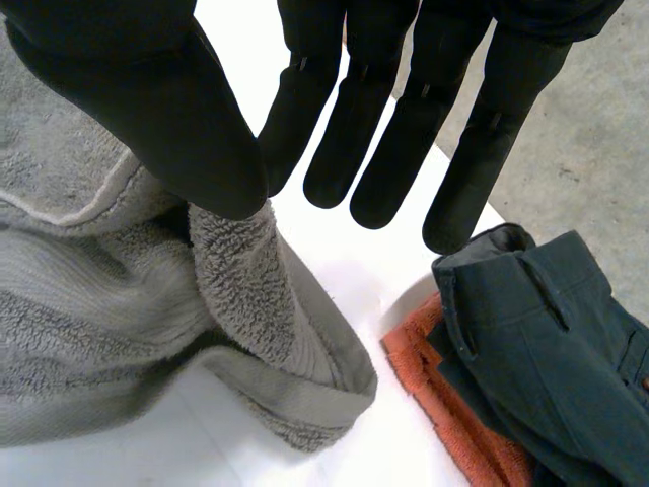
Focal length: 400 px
**Question:** In the actual world, the surface at (606, 95) is how far from the surface at (470, 401), in centimetres? No need to be exact. Format: JSON
**Answer:** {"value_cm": 46}

**Question:** What is the depth value of the surface at (504, 278), in centimetres? No need to be exact. Format: JSON
**Answer:** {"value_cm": 23}

**Question:** Is it the surface at (620, 177) or the surface at (470, 401) that's closer to the camera? Format: JSON
**Answer:** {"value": "surface at (470, 401)"}

**Question:** Which one's nearer, the surface at (591, 457) or the surface at (606, 95)? Format: JSON
**Answer:** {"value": "surface at (591, 457)"}

